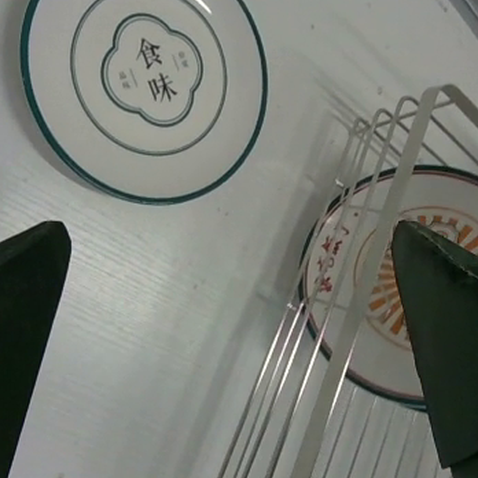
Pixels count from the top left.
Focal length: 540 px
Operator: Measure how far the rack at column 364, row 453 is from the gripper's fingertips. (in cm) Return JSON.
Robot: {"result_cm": 41.7}
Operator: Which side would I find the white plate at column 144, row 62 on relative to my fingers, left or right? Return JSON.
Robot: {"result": "left"}
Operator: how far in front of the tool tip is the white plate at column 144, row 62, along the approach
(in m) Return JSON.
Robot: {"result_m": 0.212}
